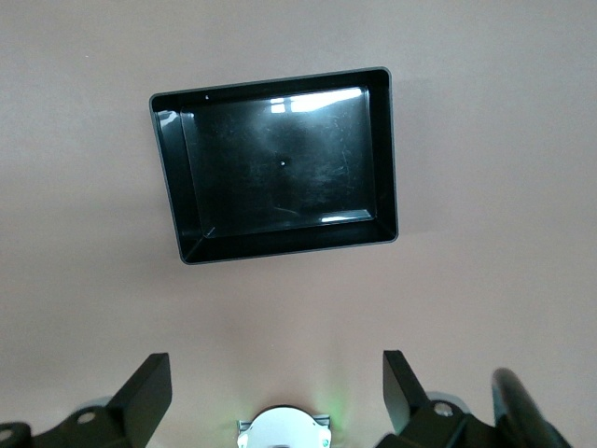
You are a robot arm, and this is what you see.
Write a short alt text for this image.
An empty black tray on a plain beige surface, seen from above a gripper.
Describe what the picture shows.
A shiny, empty rectangular black container sits on a pale surface, with dark gripper fingers and a rounded white part along the bottom edge.
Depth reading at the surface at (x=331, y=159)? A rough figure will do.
59 centimeters
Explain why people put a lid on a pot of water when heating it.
A lid traps heat and steam, so the water boils sooner and uses less energy.
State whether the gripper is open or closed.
It is open.
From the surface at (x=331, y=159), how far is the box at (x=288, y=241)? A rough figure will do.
15 centimeters
